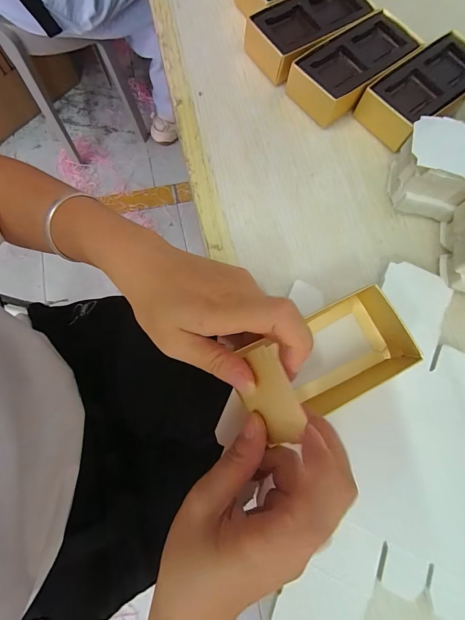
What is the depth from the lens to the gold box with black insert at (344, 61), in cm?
29.0
